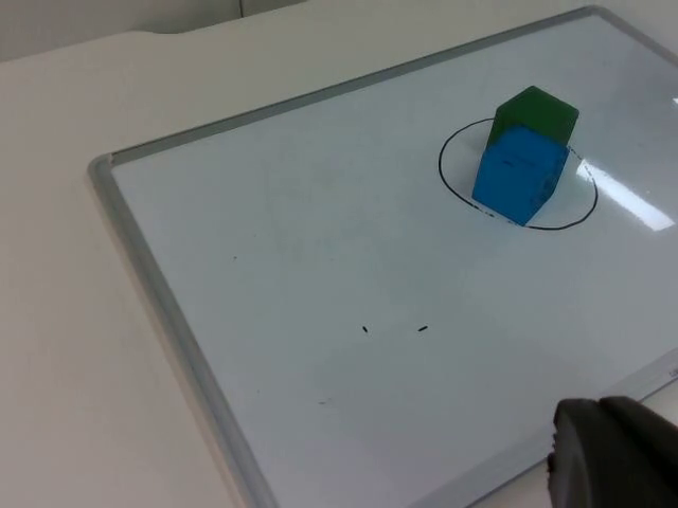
Measure the width of the blue cube at <521, 166> from the image. I need it in millimetres. Number only.
65
